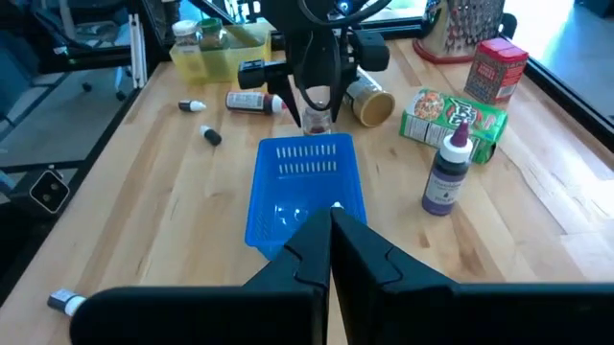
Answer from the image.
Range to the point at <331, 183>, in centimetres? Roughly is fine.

40 cm.

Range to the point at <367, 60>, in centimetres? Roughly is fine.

37 cm.

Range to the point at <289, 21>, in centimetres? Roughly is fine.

28 cm.

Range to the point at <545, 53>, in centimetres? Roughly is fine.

235 cm.

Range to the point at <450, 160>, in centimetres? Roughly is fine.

30 cm.

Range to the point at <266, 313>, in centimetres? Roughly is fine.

4 cm.

